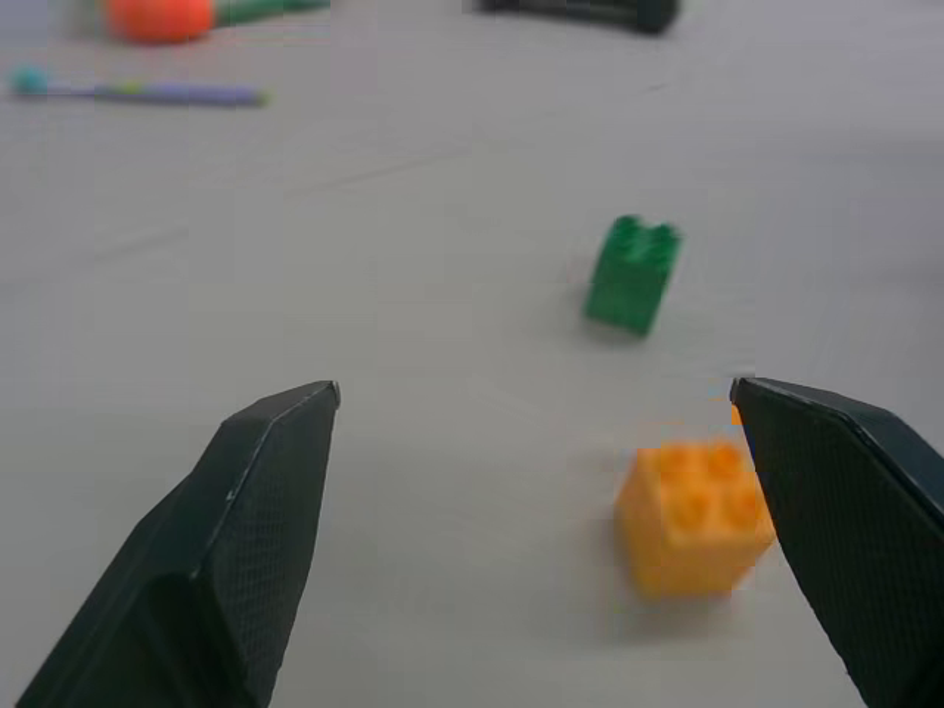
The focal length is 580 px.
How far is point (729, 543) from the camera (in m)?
0.141
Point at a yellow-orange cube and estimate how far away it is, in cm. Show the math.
Location: (695, 516)
Edge pixels: (688, 442), (699, 596)
Size in pixels = sqrt((699 - 688)**2 + (596 - 442)**2) = 154 px
Real size ~ 4.2 cm
Depth = focal length * real size / size in pixels = 580 * 4.2 / 154 = 15.8 cm
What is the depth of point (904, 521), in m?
0.062
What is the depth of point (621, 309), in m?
0.247
